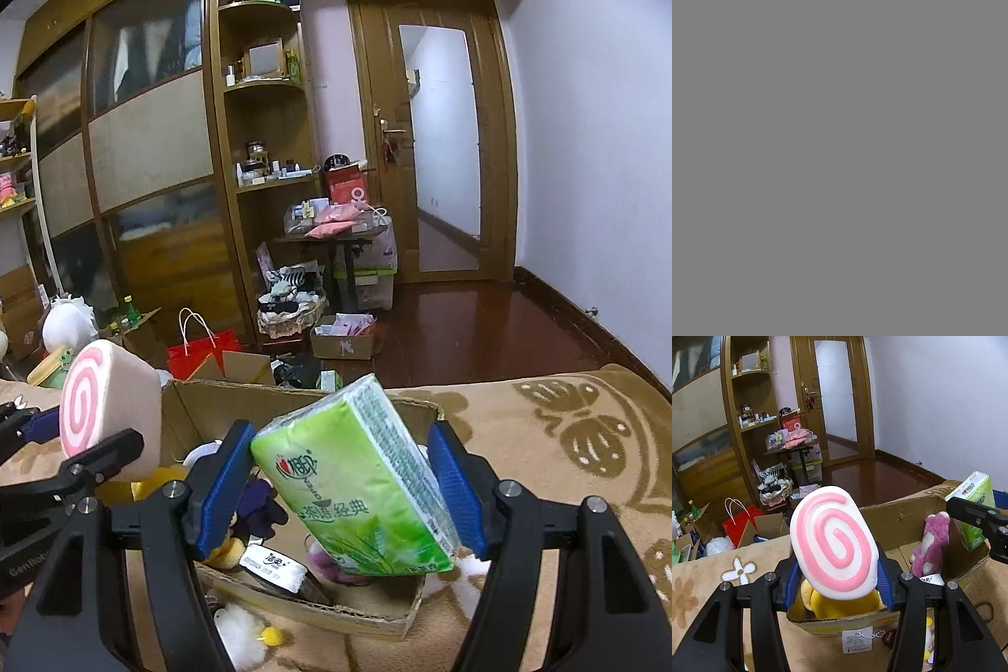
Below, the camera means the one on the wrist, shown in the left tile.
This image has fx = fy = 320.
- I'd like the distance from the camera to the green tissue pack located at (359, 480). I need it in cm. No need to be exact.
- About 9 centimetres
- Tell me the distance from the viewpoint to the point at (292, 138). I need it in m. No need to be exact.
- About 1.22 metres
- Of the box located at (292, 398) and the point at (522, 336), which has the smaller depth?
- The box located at (292, 398)
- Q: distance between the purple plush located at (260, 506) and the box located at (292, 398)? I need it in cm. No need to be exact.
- About 10 centimetres
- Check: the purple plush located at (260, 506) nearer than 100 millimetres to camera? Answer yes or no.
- No
